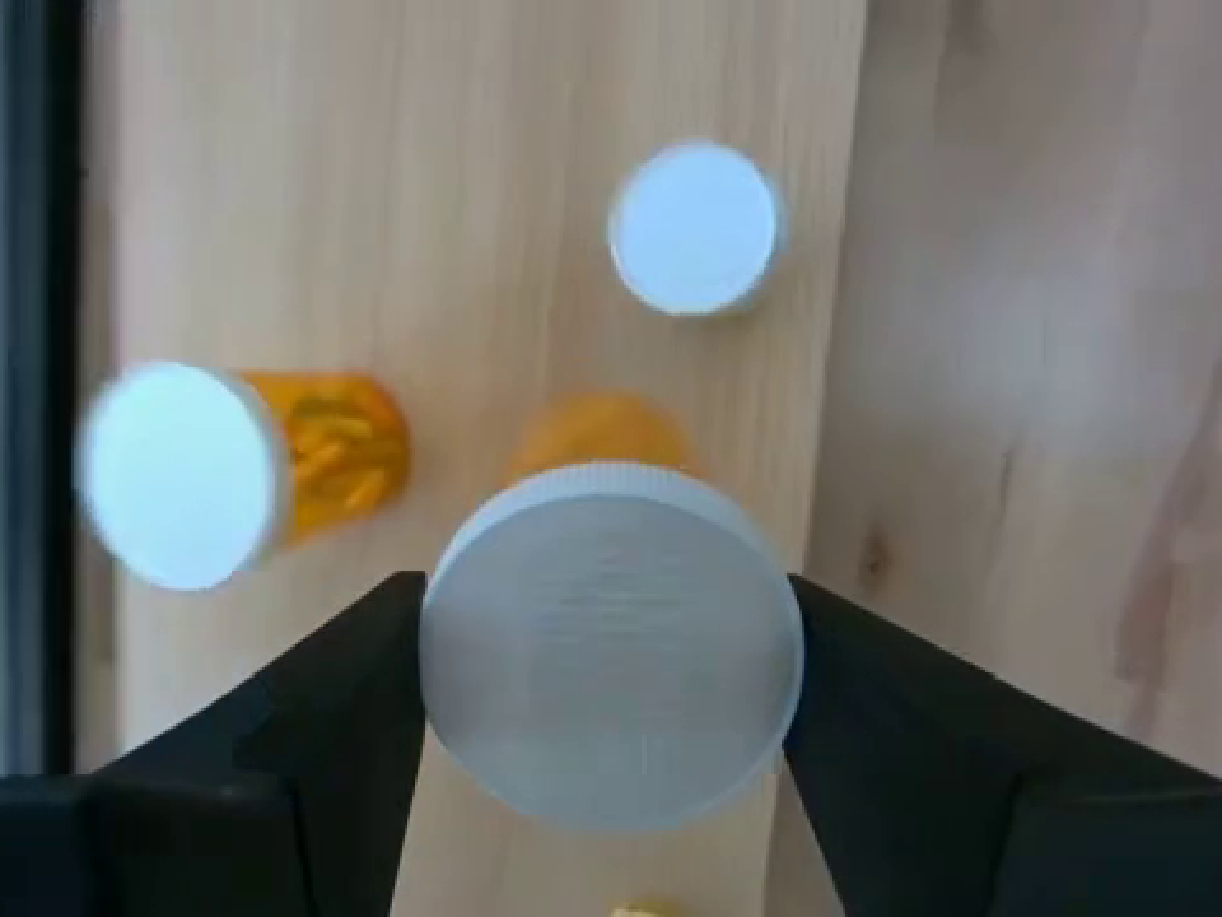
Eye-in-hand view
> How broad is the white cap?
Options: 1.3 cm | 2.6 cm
2.6 cm
